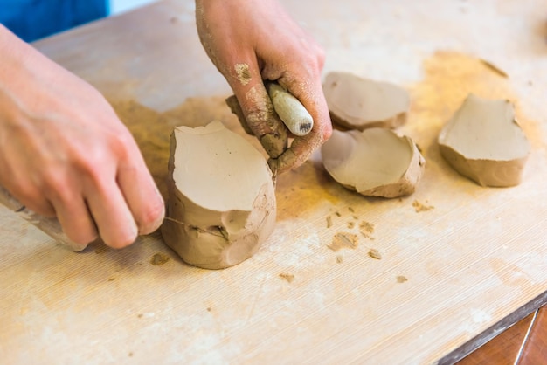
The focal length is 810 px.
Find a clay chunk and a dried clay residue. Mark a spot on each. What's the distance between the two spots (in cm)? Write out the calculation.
Clay chunk: at (216, 196), depth ≈ 55.9 cm
Dried clay residue: at (343, 241), depth ≈ 61.2 cm
Gap across the image ≈ 9.9 cm
Depth gap = 61.2 - 55.9 = 5.3 cm
Distance = sqrt(gap across the image^2 + depth gap^2) = sqrt(9.9^2 + 5.3^2) = 11.2 cm
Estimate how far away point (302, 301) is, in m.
0.572
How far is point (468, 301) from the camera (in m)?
0.578
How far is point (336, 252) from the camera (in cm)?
60.4
